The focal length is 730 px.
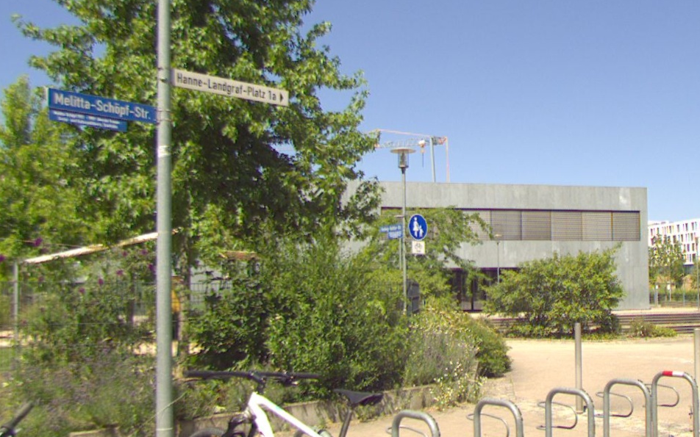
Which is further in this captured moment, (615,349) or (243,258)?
(615,349)

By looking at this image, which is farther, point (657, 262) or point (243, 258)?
point (657, 262)

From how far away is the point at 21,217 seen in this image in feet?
92.8

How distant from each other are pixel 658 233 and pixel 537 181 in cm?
1600

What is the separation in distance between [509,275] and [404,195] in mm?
24196

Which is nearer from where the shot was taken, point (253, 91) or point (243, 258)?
point (253, 91)

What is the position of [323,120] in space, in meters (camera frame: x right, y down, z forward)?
(-0.37, -1.46, 11.81)

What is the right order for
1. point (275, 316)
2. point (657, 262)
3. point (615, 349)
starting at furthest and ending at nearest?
point (657, 262)
point (615, 349)
point (275, 316)

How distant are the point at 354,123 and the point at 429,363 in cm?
478

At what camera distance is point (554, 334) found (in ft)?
69.6

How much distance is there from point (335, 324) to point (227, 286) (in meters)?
1.28

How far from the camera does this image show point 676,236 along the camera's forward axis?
55.5m

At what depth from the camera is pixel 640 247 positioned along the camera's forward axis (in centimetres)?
4779

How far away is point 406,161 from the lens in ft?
56.1

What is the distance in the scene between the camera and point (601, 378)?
10.5 m

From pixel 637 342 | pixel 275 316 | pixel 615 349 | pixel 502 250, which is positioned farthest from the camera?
pixel 502 250

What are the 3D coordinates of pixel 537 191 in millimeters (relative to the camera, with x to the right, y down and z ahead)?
(12488, -1809, 47511)

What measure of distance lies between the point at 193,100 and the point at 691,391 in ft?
23.8

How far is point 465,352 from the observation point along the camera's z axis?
9.94 meters

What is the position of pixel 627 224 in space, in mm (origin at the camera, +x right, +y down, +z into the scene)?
(18988, 282, 47917)

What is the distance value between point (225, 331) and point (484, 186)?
40.5 metres

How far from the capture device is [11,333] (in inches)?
308

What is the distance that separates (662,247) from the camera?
5556 centimetres
